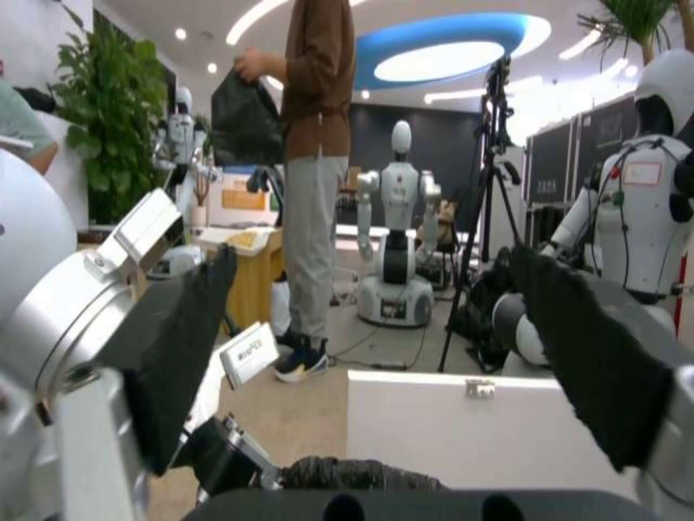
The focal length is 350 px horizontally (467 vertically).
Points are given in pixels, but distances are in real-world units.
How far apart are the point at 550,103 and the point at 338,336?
14.698ft

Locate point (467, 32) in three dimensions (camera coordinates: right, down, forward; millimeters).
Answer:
(1378, -1962, 4048)

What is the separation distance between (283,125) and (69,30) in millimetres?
1887

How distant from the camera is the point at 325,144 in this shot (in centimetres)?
136.5

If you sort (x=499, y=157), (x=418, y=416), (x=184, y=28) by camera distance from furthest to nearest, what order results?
(x=184, y=28) > (x=499, y=157) > (x=418, y=416)

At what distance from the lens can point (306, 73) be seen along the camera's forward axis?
1296 millimetres

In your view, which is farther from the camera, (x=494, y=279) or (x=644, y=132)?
(x=494, y=279)

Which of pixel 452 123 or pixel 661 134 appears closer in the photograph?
pixel 661 134

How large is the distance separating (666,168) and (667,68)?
28.4 cm

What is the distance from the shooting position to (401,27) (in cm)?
406.4

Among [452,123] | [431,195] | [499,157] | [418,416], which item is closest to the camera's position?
[418,416]

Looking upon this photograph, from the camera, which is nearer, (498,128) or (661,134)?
(661,134)

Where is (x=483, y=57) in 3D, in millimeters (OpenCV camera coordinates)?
(1678, -1869, 4327)

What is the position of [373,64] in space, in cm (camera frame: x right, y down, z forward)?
(33.0, -190.0, 455.3)

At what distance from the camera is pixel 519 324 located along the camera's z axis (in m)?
1.170

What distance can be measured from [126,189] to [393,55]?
10.873ft

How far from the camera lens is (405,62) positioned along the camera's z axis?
4472mm

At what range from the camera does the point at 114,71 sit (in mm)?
2194

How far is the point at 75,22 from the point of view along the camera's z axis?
7.211 ft

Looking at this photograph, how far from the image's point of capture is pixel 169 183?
2531mm

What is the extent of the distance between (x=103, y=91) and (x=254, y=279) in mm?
1283

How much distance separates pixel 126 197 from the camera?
2306mm

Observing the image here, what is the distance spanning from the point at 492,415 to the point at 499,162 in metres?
1.550
